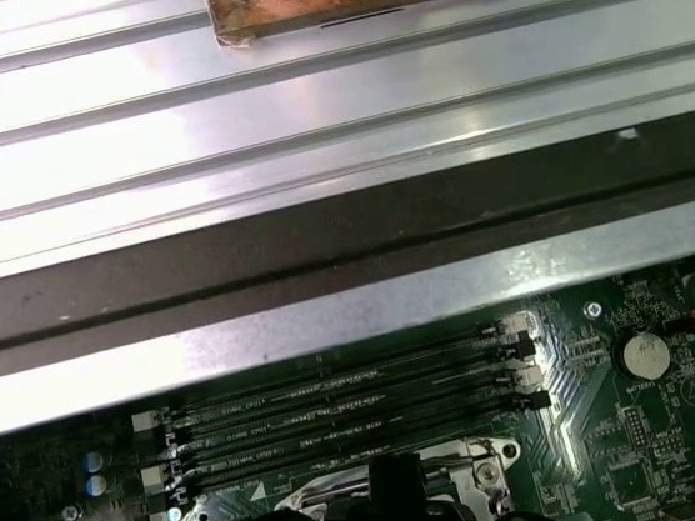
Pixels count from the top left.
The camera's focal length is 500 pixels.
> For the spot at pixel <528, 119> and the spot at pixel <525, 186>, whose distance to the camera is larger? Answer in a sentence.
My answer is the spot at pixel <528, 119>.
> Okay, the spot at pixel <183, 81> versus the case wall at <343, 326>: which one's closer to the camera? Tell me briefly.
Closer: the case wall at <343, 326>
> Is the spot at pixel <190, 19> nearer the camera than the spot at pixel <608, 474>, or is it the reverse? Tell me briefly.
the spot at pixel <608, 474>
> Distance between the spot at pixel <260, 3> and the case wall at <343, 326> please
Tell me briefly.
About 242 millimeters, straight-line.
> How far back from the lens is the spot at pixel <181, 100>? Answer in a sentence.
It's about 254 millimeters away.
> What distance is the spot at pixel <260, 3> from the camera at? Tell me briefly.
256 millimeters.
